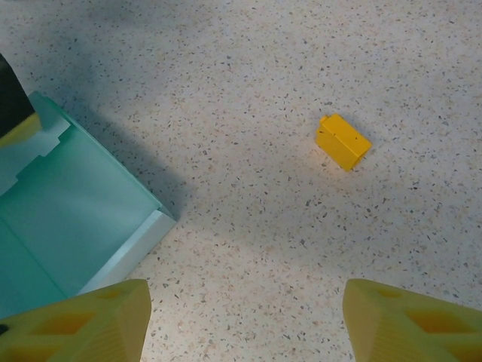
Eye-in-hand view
1. The tiny orange-yellow block seen at (337,137) width? Measure in mm. Roughly is fine. Return JSON.
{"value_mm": 42}
